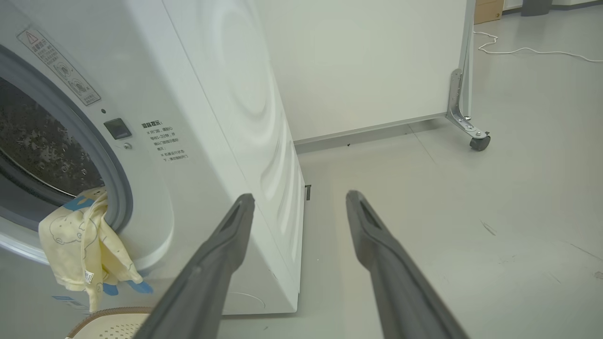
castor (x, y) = (480, 141)
